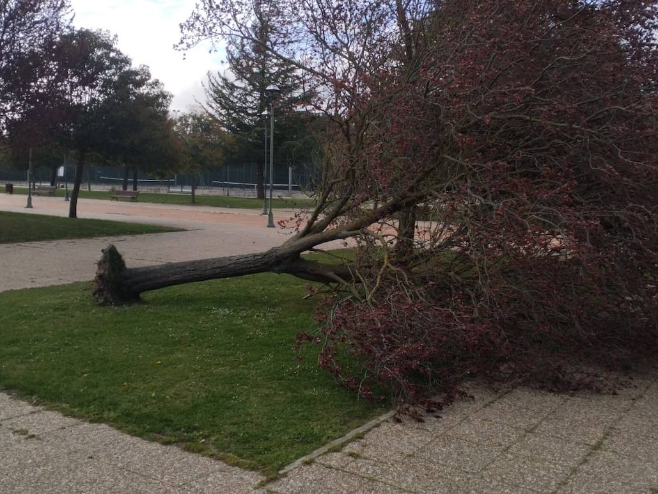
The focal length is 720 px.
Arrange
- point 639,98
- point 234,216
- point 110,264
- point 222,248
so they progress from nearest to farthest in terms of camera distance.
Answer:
point 639,98 → point 110,264 → point 222,248 → point 234,216

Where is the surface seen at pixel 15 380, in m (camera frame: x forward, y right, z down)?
(5.87, -2.51, 1.07)

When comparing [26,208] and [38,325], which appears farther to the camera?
[26,208]

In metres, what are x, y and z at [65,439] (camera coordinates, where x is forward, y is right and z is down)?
(4.68, -1.69, 1.23)

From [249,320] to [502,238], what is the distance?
3629 millimetres

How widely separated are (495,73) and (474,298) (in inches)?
84.5

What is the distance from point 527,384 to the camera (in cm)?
610

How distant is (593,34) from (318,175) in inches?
172

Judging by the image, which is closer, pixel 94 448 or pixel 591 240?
pixel 94 448

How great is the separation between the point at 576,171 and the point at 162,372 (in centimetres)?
422

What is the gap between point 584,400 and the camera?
18.8 ft

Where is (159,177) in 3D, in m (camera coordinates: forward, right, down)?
(46.55, -10.85, -4.45)

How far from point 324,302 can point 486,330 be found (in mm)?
1787

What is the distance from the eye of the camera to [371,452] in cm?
449

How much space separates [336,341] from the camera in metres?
6.00

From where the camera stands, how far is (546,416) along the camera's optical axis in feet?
17.3

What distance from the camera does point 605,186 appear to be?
6602 mm

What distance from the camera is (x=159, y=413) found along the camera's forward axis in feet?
16.9

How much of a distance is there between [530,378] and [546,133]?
2290mm

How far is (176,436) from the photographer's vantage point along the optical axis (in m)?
4.75

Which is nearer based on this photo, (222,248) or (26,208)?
(222,248)

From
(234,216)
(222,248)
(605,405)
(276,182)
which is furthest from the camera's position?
(276,182)

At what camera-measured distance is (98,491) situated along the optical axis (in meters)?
3.91
